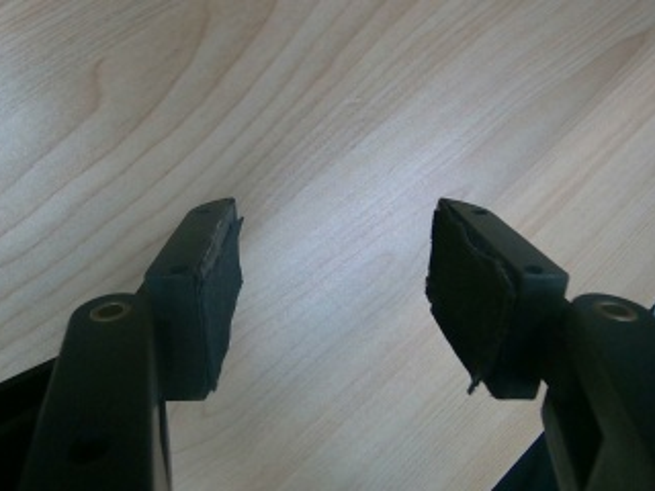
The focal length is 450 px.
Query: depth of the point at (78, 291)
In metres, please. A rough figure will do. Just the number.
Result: 0.16
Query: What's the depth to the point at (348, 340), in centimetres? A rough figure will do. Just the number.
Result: 20
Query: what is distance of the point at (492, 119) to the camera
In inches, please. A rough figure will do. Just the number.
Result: 9
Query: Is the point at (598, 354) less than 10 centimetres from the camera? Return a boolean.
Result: True
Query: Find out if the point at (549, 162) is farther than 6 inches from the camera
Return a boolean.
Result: True
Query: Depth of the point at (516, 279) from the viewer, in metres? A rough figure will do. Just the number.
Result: 0.08
